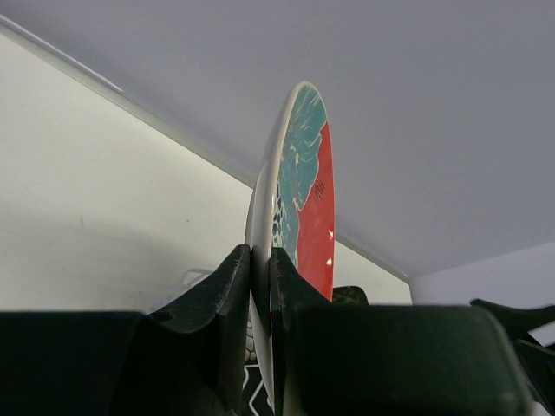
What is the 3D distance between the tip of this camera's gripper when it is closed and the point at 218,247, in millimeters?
387

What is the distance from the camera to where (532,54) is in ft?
1.377

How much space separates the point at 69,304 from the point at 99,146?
20.4 centimetres

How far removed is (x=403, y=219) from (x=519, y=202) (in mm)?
232

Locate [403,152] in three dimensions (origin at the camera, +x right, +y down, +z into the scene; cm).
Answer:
(22.5, -10.6, 58.6)

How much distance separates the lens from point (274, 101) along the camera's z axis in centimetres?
51.0

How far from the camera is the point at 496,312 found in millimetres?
433

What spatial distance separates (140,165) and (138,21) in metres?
0.182

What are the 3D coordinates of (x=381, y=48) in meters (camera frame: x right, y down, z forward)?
(0.137, -0.208, 0.425)

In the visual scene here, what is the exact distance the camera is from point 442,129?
0.535 metres

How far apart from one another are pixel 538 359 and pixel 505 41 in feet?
1.203

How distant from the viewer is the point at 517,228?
791 mm

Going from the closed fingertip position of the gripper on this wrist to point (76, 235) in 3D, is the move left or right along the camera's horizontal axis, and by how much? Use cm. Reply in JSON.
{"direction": "left", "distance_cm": 21.7}

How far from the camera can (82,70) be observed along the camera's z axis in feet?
1.508

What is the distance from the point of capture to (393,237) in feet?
2.823

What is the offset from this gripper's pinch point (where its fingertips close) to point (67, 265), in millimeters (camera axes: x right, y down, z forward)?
(-216, 39, 210)

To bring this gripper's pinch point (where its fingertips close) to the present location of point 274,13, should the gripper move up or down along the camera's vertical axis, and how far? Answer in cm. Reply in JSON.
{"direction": "up", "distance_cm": 25.2}

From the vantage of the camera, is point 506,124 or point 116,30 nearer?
point 116,30

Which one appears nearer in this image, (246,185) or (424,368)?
(424,368)

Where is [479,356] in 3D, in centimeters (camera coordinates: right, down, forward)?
(1.9, 1.3, 3.1)

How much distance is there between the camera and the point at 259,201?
0.148 m

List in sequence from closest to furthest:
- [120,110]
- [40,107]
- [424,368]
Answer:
[424,368]
[40,107]
[120,110]

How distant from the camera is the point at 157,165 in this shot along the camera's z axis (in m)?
0.497

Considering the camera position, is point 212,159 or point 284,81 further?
point 212,159

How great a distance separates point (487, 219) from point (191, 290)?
842 millimetres

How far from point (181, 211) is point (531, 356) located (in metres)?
0.460

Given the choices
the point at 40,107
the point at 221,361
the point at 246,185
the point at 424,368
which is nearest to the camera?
the point at 424,368
